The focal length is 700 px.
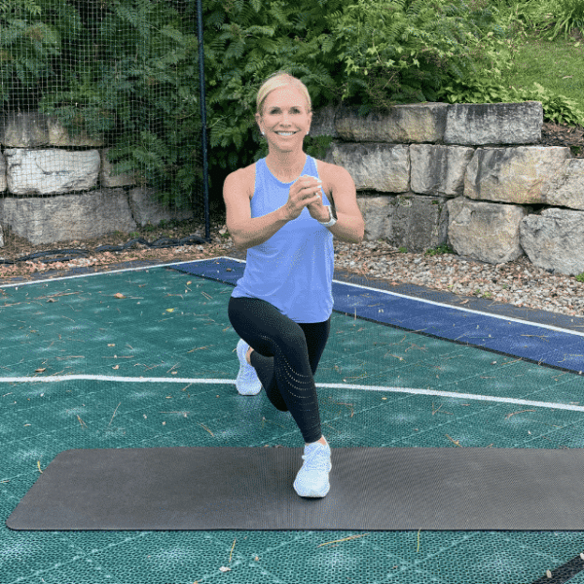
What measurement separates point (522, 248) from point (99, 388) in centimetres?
488

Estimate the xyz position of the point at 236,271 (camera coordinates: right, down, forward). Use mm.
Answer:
(-625, -234, 7789)

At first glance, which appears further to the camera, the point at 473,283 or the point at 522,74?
the point at 522,74

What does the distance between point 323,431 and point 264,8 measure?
713 cm

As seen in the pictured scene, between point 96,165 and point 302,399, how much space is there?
7.15 metres

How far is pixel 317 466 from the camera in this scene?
2.93 metres

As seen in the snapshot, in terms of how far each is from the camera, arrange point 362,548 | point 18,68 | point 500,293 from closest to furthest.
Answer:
point 362,548
point 500,293
point 18,68

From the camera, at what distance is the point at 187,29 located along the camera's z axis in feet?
31.2

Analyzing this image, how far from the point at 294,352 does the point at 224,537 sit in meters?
0.77

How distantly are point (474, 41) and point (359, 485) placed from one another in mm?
6576

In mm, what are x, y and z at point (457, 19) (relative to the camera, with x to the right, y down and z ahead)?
(1944, -3188, 8172)

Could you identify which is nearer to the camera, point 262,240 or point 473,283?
point 262,240

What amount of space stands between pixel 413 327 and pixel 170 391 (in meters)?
2.21

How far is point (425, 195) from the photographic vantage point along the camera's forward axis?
8.23m

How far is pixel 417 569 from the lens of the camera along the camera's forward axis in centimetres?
244

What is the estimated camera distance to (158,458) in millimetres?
3293

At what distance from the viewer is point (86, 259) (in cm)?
840

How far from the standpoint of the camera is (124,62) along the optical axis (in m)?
9.23

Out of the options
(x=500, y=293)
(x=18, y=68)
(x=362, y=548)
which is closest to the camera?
(x=362, y=548)

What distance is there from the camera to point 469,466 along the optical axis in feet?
10.5

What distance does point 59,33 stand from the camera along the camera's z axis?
8.84 m

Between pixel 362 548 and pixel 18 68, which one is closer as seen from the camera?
pixel 362 548

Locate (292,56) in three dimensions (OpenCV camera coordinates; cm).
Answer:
(1, -298, 883)
